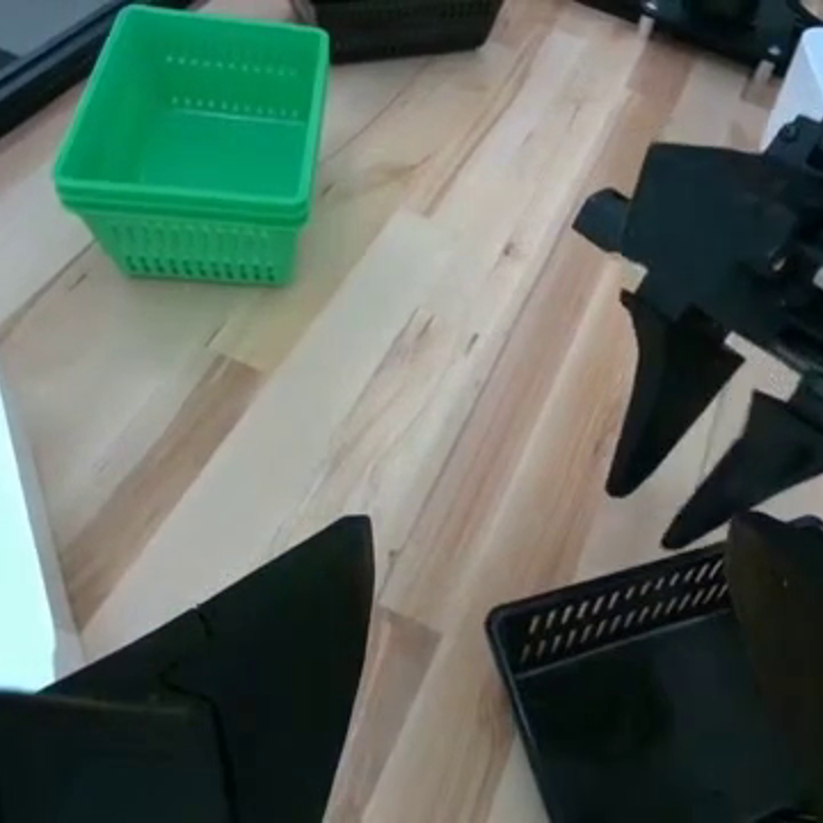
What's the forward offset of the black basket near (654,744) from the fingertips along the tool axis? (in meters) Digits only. 0.146
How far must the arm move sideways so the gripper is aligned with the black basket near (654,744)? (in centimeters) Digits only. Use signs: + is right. +6.1
